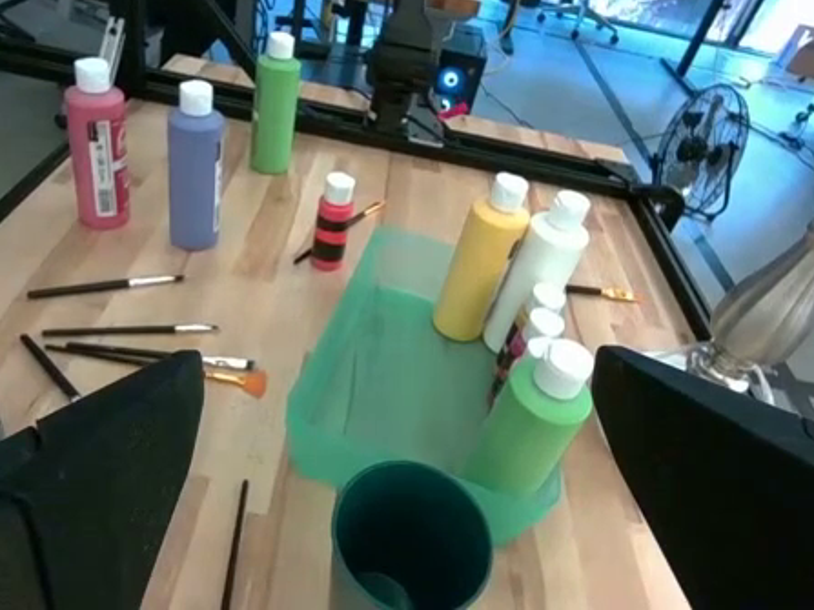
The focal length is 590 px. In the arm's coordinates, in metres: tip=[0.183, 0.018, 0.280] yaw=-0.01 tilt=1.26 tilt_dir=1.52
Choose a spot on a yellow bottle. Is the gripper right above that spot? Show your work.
Yellow bottle: pixel (496, 219)
Where the gripper would land: below the picture
Offset right in the picture: about 0.123 m
Offset up in the picture: about 0.325 m
Picture right, in the arm's axes = (cos(yaw), sin(yaw)) = (cos(-0.01), sin(-0.01)) = (1.000, -0.010)
Picture up, in the arm's axes = (-sin(yaw), cos(yaw)) = (0.010, 1.000)
Move = offset right * picture right + offset up * picture up = 0.123 * (1.000, -0.010) + 0.325 * (0.010, 1.000) = (0.126, 0.324) m
Goal = tip + move = (0.183, 0.018) + (0.126, 0.324) = (0.309, 0.342) m
Length of the move = sqrt(0.126^2 + 0.324^2) = 0.348 m
Lined up (within 0.02 m)? 0.348 >= 0.02, so no
